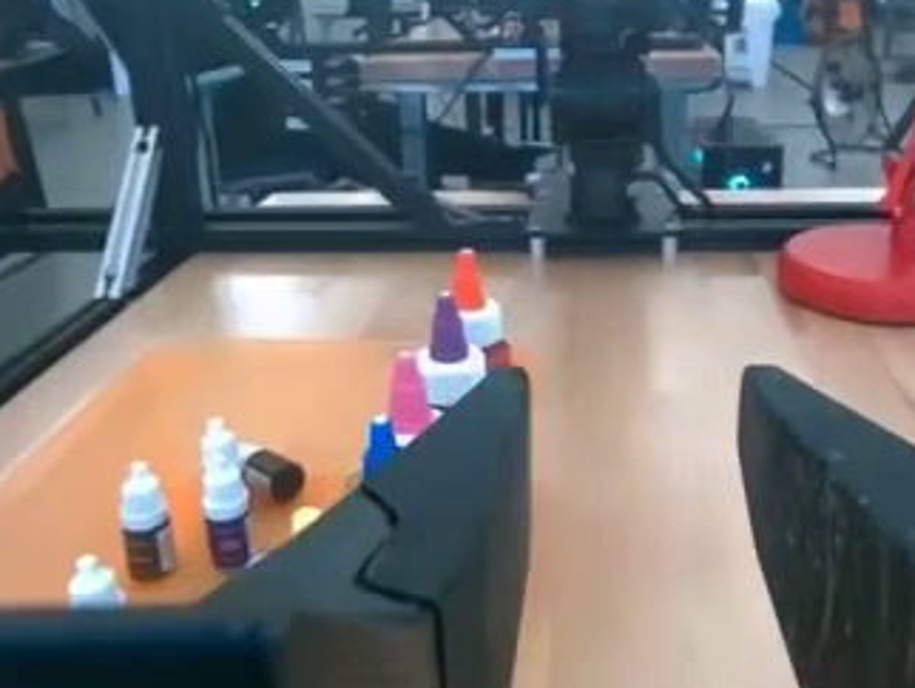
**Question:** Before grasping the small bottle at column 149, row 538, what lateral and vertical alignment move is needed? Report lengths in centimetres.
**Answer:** left: 18.1 cm; down: 18.2 cm

